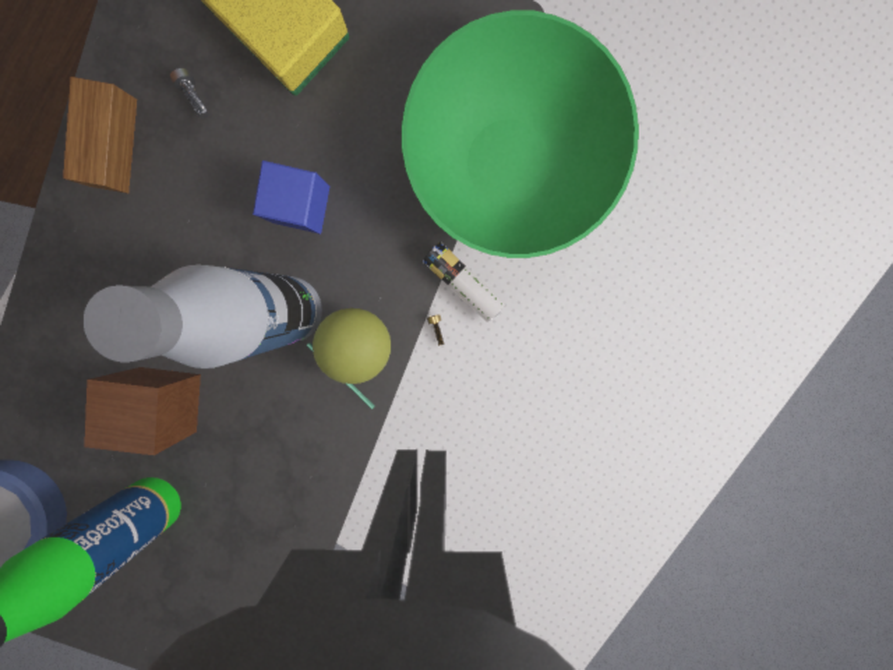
[request] To aim at the block seen at column 290, row 197, where should the TCP go, across and up or down?
[reply] 10.3 centimeters left, 13.0 centimeters up
[request] need to line up on the bottle seen at column 81, row 556, how much each way
[reply] 22.2 centimeters left, 10.1 centimeters down
[request] How far forward, along the gripper's axis, is the bottle seen at column 203, row 316 from the tips of the jaws?
[reply] 4.9 centimeters
[request] For alignment with the bottle seen at column 203, row 316, is a rightward move of the end effector required?
[reply] no
[request] For pointing straight at the bolt seen at column 437, row 328, is the needed shift up or down in the camera frame?
[reply] up
